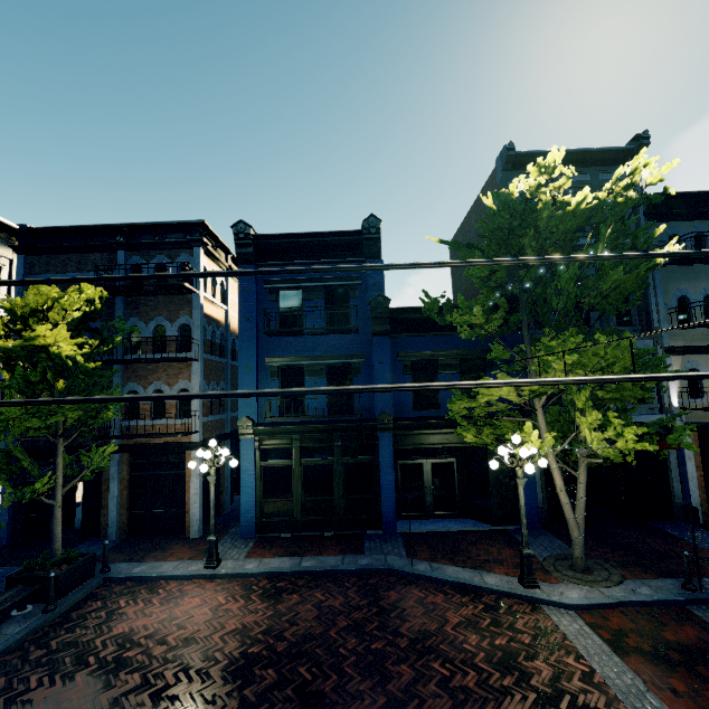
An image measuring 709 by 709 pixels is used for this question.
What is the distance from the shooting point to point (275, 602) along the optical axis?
8905 mm

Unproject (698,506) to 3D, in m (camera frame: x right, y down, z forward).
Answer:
(12.06, 5.32, 12.56)

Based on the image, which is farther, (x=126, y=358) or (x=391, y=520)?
(x=126, y=358)

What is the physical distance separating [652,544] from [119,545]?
691 inches

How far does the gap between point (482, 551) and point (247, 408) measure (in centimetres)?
910

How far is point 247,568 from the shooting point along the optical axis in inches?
408

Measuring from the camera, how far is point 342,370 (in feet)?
44.7

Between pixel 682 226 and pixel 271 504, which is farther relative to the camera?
pixel 682 226

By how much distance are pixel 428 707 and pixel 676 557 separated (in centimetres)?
900

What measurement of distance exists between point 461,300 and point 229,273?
29.1 ft

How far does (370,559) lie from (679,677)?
6829 millimetres

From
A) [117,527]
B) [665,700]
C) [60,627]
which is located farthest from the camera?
[117,527]

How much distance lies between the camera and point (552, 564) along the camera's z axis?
9941 mm

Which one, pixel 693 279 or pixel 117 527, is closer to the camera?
pixel 117 527

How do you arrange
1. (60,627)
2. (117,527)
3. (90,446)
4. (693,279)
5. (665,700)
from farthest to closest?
(693,279) → (117,527) → (90,446) → (60,627) → (665,700)

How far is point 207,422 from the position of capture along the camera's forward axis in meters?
14.4

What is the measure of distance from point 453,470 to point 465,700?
8.39 m

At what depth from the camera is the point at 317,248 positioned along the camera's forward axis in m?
13.9

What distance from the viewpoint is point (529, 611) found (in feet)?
26.7

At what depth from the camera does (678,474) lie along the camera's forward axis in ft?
42.6

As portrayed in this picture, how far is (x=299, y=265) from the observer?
1398 cm

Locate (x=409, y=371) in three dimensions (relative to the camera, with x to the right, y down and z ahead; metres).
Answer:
(2.06, 0.65, 13.41)

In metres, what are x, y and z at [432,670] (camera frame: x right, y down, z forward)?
(1.41, 5.77, 6.54)
